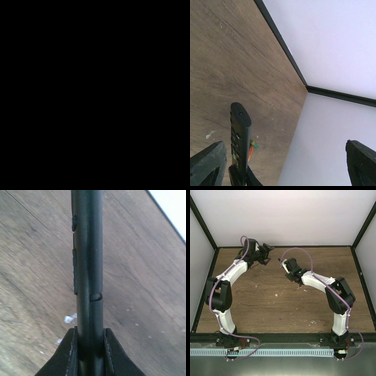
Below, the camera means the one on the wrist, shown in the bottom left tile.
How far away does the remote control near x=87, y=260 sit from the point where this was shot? about 65 millimetres
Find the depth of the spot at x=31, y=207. about 186 millimetres
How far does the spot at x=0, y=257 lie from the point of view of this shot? about 161 millimetres
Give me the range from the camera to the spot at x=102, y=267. about 70 millimetres
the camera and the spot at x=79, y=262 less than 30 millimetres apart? no
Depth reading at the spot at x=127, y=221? about 261 millimetres
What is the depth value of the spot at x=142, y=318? about 240 millimetres
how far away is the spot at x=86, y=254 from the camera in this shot about 65 millimetres
